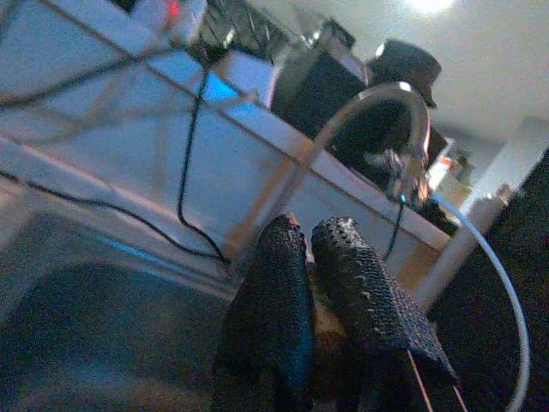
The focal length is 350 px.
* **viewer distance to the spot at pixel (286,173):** 514 millimetres
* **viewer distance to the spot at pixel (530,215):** 487 millimetres
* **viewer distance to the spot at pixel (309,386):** 61 millimetres
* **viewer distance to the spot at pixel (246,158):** 485 millimetres
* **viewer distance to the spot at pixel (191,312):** 442 millimetres
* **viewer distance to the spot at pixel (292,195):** 511 millimetres
